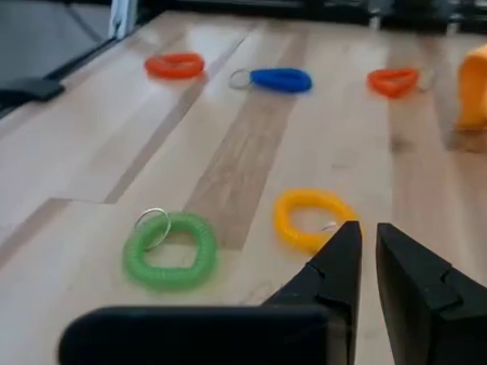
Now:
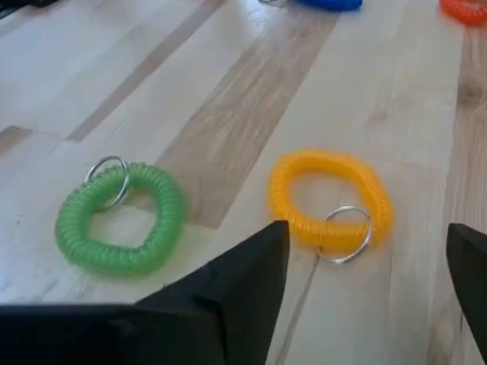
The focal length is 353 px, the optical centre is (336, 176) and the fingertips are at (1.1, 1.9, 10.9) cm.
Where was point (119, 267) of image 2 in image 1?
[179, 281]
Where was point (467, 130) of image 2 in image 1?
[399, 168]
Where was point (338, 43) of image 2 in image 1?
[299, 115]
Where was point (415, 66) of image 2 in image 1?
[357, 128]
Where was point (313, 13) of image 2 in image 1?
[275, 94]
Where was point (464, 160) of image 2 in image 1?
[401, 187]
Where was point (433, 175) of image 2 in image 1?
[383, 199]
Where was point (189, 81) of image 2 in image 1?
[192, 151]
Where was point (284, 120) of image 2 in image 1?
[272, 173]
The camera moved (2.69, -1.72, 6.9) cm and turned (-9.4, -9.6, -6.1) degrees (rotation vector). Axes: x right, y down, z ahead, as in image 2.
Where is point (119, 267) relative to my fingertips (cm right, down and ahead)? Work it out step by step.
Match in image 1: (179, 281)
Lens distortion: small
With the camera's turn undone = (179, 281) rotated by (9.4, 9.6, 6.1) degrees = (243, 204)
Disparity in x = 243 - 119 = 124 px
Pixels from centre = 243 - 336 = -93 px
Depth = (focal length * move right - pixels from centre * move ahead) / disparity = (353 * 2.69 - (-93) * 6.9) / 124 = (949.57 - (-641.7)) / 124 = 1591.27 / 124 = 12.8 cm
Right of the camera = (x - centre x) * depth / focal length = (119 - 336) * 12.8 / 353 = -7.9 cm
Down from the camera = (y - centre y) * depth / focal length = (267 - 176) * 12.8 / 353 = 3.3 cm
From the fingertips = (right, down, depth) - fingertips = (-7.9, 3.3, 12.8) - (1.1, 1.9, 10.9) = (-9.0, 1.4, 1.9) cm
Between the fingers? no
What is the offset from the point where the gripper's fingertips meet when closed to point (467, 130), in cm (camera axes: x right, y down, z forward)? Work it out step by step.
Match in image 1: (399, 168)
Lens distortion: small
With the camera's turn undone = (399, 168) rotated by (9.4, 9.6, 6.1) degrees = (468, 118)
Disparity in y = 118 - 130 = -12 px
Pixels from centre = 118 - 176 = -58 px
Depth = (focal length * move down - pixels from centre * move ahead) / disparity = (353 * (-1.72) - (-58) * 6.9) / (-12) = (-607.16 - (-400.2)) / (-12) = -206.96 / (-12) = 17.2 cm
Right of the camera = (x - centre x) * depth / focal length = (467 - 336) * 17.2 / 353 = 6.4 cm
Down from the camera = (y - centre y) * depth / focal length = (130 - 176) * 17.2 / 353 = -2.2 cm
From the fingertips = (right, down, depth) - fingertips = (6.4, -2.2, 17.2) - (1.1, 1.9, 10.9) = (5.3, -4.1, 6.3) cm
Between the fingers? no
